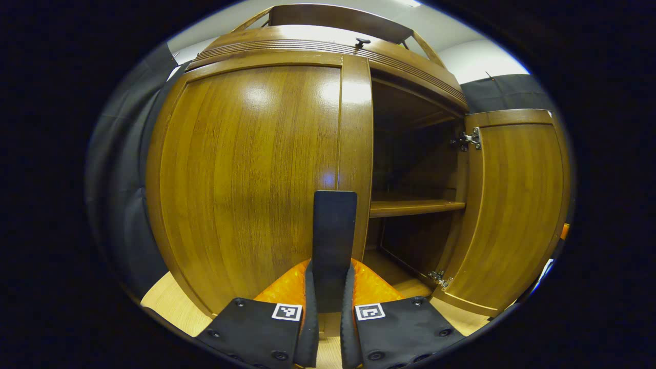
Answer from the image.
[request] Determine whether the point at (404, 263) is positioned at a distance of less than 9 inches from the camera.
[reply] No
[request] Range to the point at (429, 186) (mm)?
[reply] 372 millimeters
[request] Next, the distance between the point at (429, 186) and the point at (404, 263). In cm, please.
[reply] 29.0 centimeters
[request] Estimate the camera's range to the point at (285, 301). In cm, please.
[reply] 7.1 centimeters
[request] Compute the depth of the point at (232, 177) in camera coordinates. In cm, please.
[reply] 14.5 centimeters
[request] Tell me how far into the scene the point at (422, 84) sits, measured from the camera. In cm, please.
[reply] 19.4 centimeters
